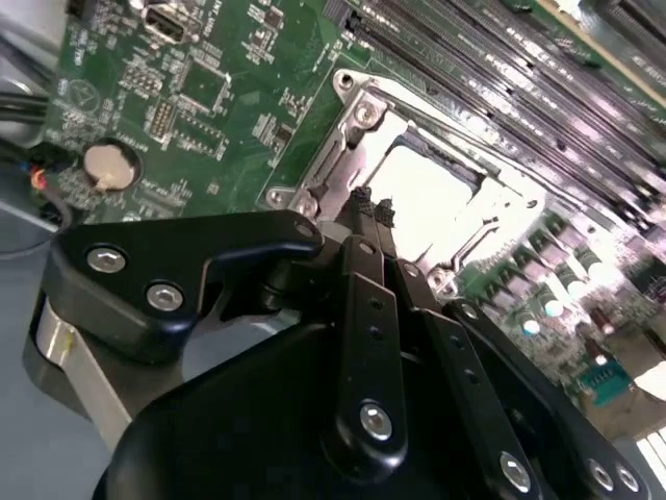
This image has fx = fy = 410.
the depth at the green motherboard located at (220, 94)? Use a full sentence. The camera's distance to the green motherboard located at (220, 94) comes out to 157 millimetres.
How far does the point at (46, 240) sit from the green motherboard located at (220, 94)? Use a full sentence. A string stretched from the green motherboard located at (220, 94) to the point at (46, 240) would measure 101 millimetres.
How far is it from the point at (504, 257) over to the point at (138, 344)? Use a full sentence. The direct distance between the point at (504, 257) and the point at (138, 344) works out to 167 millimetres.
